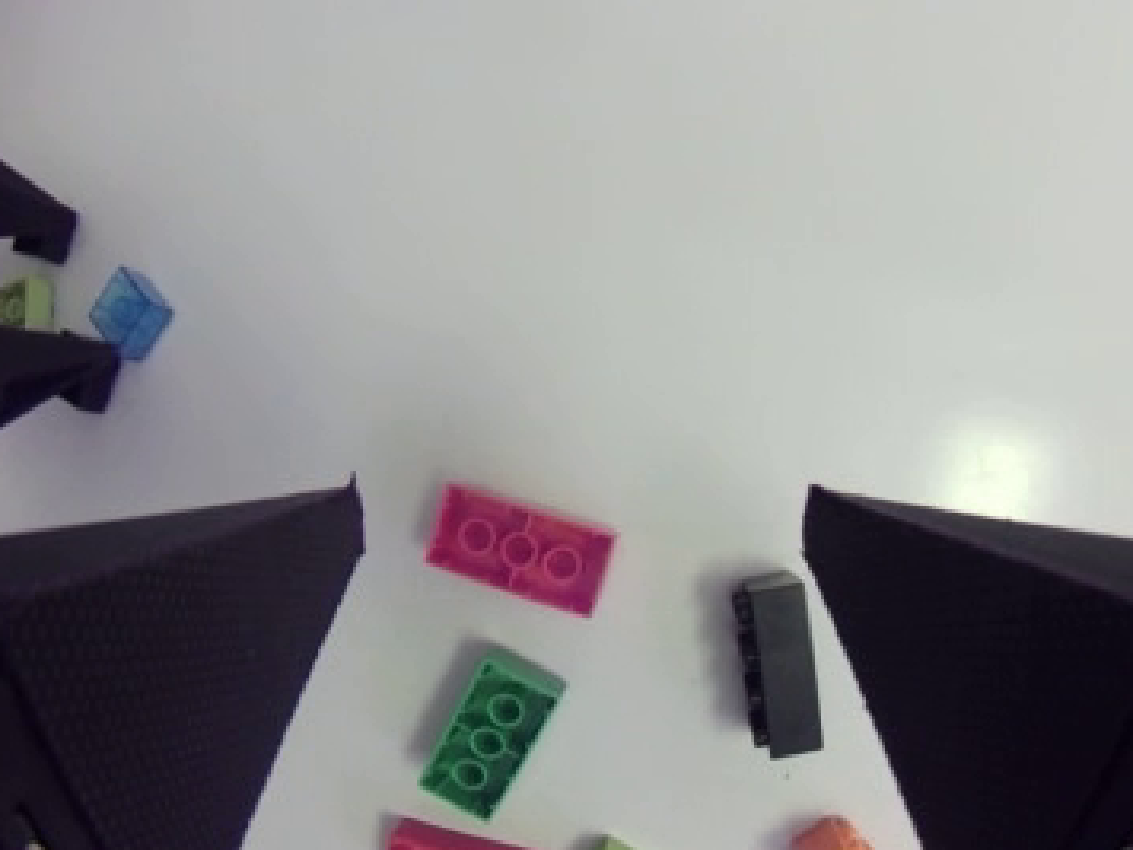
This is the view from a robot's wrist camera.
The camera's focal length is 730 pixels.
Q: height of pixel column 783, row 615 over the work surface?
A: It's 31 mm up.
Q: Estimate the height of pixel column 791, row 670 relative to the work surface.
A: Its height is 31 mm.
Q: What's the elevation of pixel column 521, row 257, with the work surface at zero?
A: Its height is 0 mm.
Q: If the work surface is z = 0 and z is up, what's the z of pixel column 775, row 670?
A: It's 31 mm up.
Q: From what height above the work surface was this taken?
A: It's 274 mm up.
